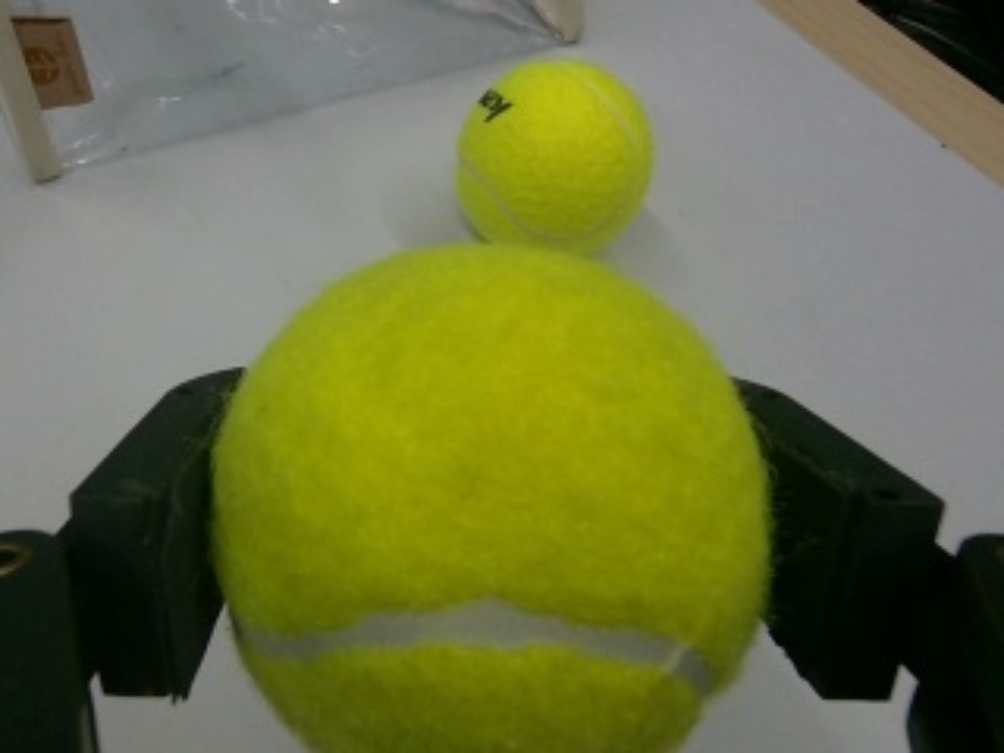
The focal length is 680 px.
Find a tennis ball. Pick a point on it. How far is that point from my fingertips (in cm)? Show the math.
Where the fingertips would meet: at (466, 415), depth ≈ 11.2 cm
Tennis ball: at (491, 525), depth ≈ 6.1 cm
Ahead = object depth − fingertip depth = 6.1 − 11.2 = -5.1 cm
Right of the fingertips ≈ -0.2 cm
Down from the fingertips ≈ 0.7 cm
Distance = √(ahead² + right² + down²) = √((-5.1)² + (-0.2)² + 0.7²) = 5.2 cm
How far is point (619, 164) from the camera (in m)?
0.207
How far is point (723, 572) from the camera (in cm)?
6.5
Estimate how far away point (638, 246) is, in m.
0.261
